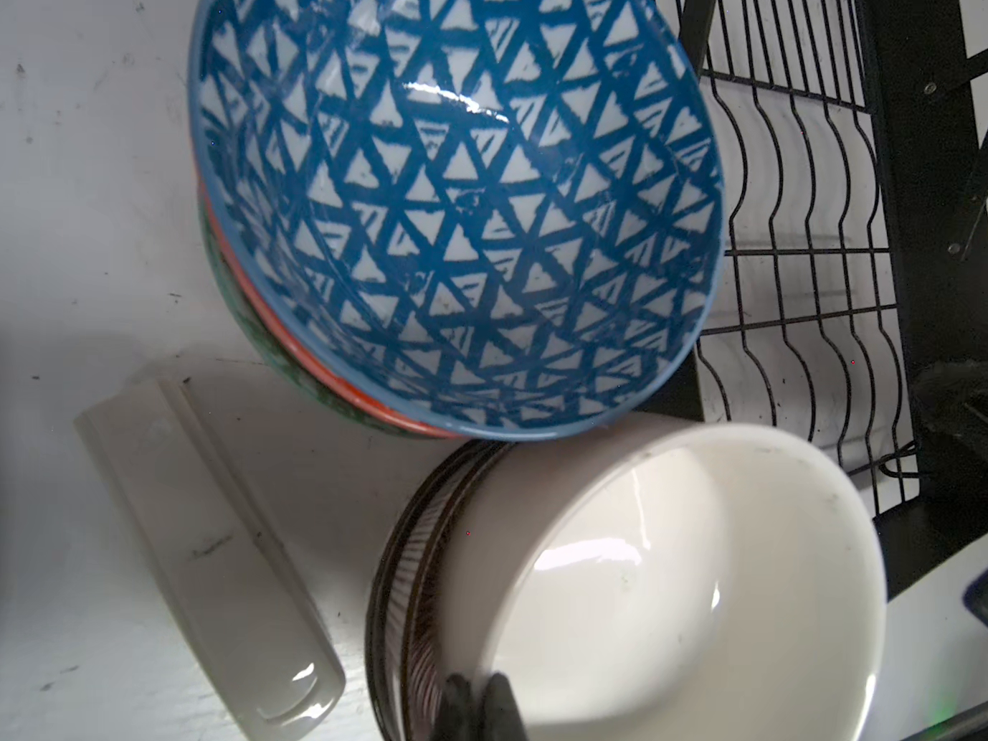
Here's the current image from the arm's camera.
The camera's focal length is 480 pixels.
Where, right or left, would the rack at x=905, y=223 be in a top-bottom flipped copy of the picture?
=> right
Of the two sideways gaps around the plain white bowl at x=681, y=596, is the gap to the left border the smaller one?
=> no
